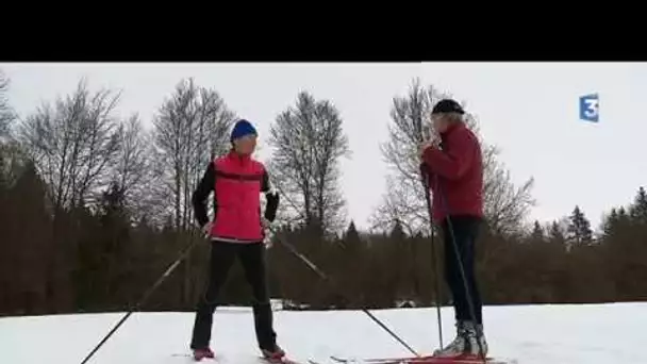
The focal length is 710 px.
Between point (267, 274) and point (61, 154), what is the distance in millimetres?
14000

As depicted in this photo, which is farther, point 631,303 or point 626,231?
point 626,231

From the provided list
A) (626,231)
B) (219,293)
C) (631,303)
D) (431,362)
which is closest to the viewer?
(431,362)

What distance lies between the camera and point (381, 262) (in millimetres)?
13273

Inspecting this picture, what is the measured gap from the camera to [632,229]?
19.8m

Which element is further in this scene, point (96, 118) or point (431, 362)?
point (96, 118)

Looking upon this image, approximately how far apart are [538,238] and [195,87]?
9.98m

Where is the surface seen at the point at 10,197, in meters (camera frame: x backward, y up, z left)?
(-15.51, -0.34, 6.83)

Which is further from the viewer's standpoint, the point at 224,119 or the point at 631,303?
the point at 224,119

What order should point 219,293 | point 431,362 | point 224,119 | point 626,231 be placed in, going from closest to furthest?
point 431,362
point 219,293
point 224,119
point 626,231

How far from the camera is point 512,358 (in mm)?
3525

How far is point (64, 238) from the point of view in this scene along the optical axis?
53.8ft

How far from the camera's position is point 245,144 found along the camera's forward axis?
377cm

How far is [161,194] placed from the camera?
15797 mm

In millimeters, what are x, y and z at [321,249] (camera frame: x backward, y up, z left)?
(-12930, -1227, 29)

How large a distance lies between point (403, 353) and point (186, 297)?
344 inches

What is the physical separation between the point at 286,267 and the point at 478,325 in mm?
7415

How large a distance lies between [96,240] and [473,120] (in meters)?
8.94

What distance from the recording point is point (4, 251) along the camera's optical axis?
1582cm

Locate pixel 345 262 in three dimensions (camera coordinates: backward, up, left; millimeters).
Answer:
(-12102, -1365, -371)

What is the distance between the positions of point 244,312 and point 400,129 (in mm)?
8542

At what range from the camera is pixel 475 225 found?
332 centimetres

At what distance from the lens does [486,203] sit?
15.9 meters
